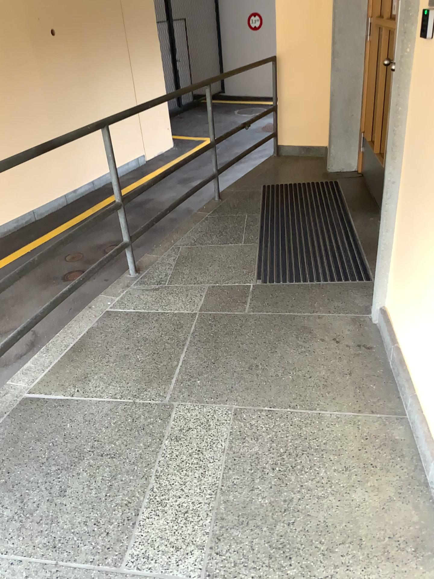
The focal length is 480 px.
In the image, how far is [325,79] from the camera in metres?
4.47

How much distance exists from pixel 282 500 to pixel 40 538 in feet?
2.55

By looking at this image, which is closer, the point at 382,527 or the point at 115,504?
the point at 382,527

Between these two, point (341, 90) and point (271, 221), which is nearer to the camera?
point (271, 221)

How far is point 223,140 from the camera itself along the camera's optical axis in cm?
407

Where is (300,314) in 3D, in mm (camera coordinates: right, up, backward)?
(436, -161, -2465)

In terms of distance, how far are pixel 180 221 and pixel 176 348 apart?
1567 mm

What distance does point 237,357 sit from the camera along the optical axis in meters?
2.21

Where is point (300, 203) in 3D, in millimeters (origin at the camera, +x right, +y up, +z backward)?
(673, 633, -3803)

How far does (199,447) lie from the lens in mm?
1767

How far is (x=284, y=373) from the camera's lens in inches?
82.3

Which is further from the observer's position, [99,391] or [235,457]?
[99,391]

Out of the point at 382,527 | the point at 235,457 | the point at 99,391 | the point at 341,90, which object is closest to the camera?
the point at 382,527

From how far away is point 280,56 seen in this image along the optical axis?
4.64 m

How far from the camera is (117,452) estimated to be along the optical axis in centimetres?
178

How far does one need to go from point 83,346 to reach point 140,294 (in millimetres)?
512

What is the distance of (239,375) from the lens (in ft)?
6.91

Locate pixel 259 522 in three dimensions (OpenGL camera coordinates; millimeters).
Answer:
(137, -746, -1491)

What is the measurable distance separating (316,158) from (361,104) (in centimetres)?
102

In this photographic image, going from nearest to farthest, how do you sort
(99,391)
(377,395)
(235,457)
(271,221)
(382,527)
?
(382,527) < (235,457) < (377,395) < (99,391) < (271,221)

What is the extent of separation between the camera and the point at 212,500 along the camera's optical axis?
1573 mm

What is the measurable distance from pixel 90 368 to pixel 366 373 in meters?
1.25

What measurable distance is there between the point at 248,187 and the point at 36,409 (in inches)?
111
